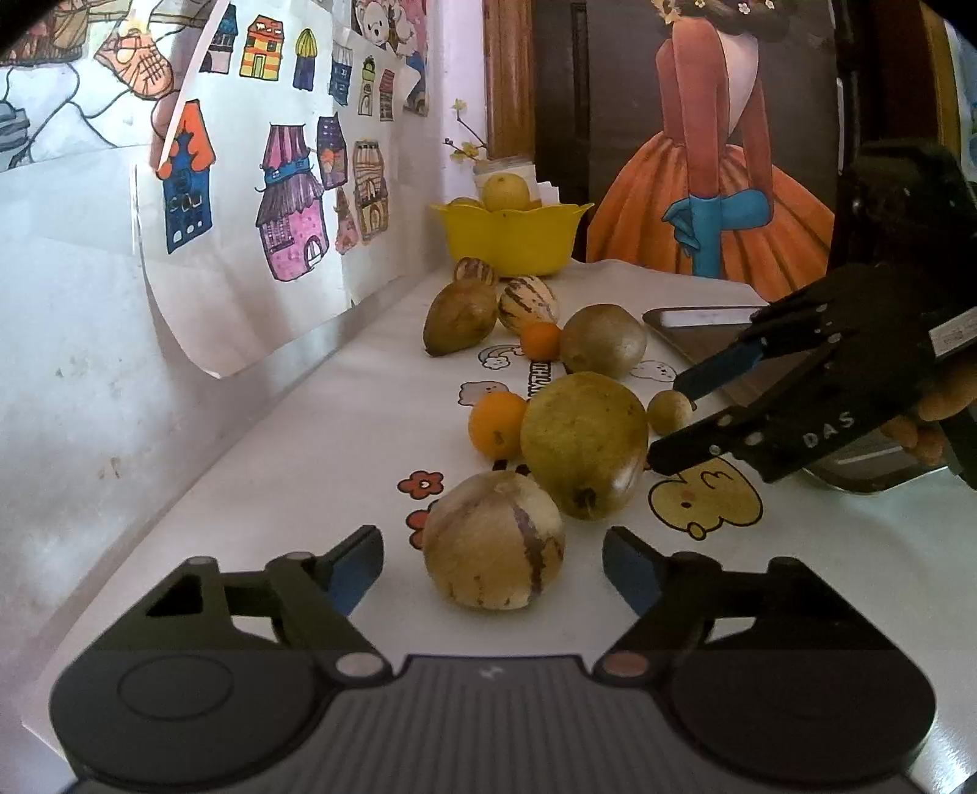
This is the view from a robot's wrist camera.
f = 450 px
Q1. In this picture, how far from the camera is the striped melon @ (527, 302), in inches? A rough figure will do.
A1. 14 in.

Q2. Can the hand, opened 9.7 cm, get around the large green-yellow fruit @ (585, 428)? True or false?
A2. True.

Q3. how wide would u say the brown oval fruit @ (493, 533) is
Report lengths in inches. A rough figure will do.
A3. 2 in.

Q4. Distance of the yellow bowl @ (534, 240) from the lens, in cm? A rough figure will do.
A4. 52 cm.

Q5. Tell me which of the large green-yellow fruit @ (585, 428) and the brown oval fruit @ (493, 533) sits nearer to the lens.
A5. The brown oval fruit.

